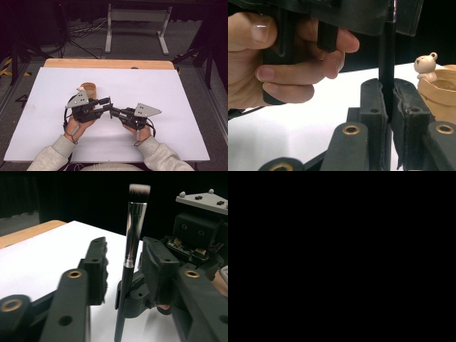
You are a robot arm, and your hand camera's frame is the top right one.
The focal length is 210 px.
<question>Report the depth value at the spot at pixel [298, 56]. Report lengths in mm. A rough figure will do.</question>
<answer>186 millimeters</answer>
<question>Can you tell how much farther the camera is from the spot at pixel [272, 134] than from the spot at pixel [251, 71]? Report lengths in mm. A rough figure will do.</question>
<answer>109 millimeters</answer>
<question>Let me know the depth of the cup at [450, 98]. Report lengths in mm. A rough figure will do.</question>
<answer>219 millimeters</answer>
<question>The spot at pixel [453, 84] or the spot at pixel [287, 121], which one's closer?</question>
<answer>the spot at pixel [453, 84]</answer>
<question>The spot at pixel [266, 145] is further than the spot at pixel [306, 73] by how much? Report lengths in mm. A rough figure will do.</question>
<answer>100 millimeters</answer>
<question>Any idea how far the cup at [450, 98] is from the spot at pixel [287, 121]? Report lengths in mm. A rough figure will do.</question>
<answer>231 millimeters</answer>
